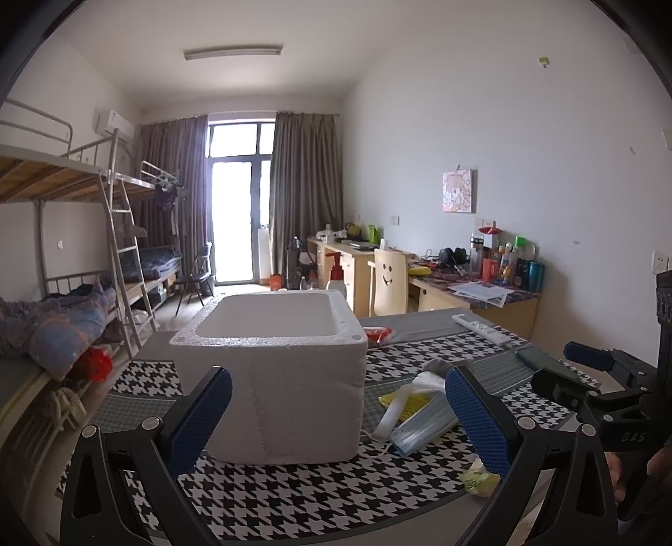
camera to the point at 479,361 distance pls Answer: I'd estimate 0.47 m.
Tell me how far it is between the point at 368,184 and the point at 479,361. Answer: Close to 2.86 m.
Which object has the greater depth, the point at 242,94 or the point at 411,395? Answer: The point at 242,94, it's more distant.
